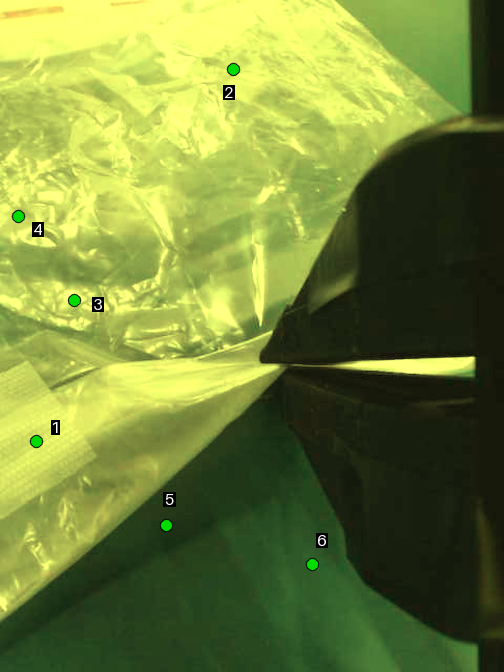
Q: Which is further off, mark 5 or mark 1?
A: mark 1
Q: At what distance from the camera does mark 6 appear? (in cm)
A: 11
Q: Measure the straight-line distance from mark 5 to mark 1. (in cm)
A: 4
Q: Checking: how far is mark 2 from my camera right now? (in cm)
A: 19
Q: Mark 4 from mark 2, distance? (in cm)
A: 8
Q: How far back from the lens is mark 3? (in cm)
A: 16
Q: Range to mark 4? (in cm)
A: 16
